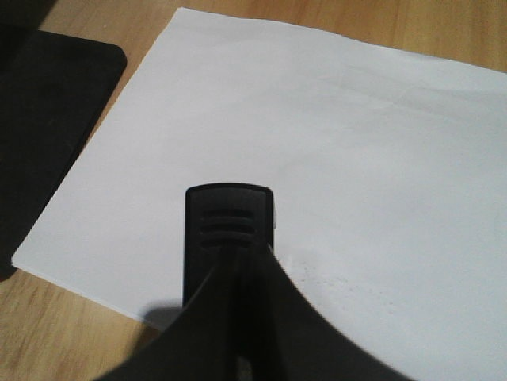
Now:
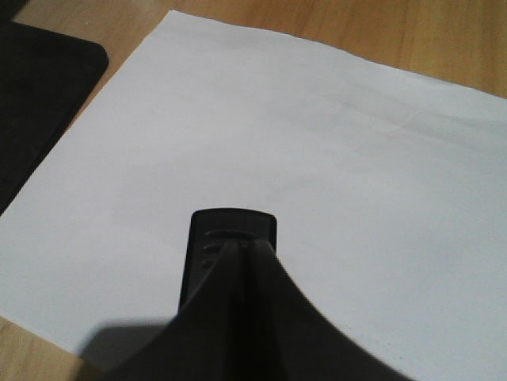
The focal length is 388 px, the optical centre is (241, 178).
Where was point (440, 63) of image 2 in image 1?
[431, 40]
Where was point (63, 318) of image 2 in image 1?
[107, 284]
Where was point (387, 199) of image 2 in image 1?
[380, 170]
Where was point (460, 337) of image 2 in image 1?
[443, 286]
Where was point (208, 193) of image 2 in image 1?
[221, 174]
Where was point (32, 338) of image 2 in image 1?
[84, 300]
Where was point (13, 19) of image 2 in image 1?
[40, 28]
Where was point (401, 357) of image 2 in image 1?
[391, 304]
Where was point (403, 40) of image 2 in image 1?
[396, 20]
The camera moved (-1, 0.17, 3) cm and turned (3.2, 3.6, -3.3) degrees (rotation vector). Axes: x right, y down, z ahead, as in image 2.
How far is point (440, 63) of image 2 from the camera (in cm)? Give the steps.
In image 1: (431, 40)
Lens distortion: small
Corrected for the turn = (431, 40) rotated by (-3.2, -3.6, 3.3) degrees = (405, 77)
Shift in x = 405 - 440 = -35 px
Pixels from centre = 405 - 241 = 164 px
Depth = (focal length * move right - pixels from centre * move ahead) / shift = (388 * (-1) - 164 * 3) / (-35) = (-388 - 492) / (-35) = -880 / (-35) = 25.1 cm
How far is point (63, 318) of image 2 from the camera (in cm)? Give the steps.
In image 1: (107, 284)
Lens distortion: small
Corrected for the turn = (107, 284) rotated by (-3.2, -3.6, 3.3) degrees = (70, 302)
Shift in y = 302 - 318 = -16 px
Pixels from centre = 302 - 178 = 124 px
Depth = (focal length * move down - pixels from centre * move ahead) / shift = (388 * 0.17 - 124 * 3) / (-16) = (65.96 - 372) / (-16) = -306.04 / (-16) = 19.1 cm
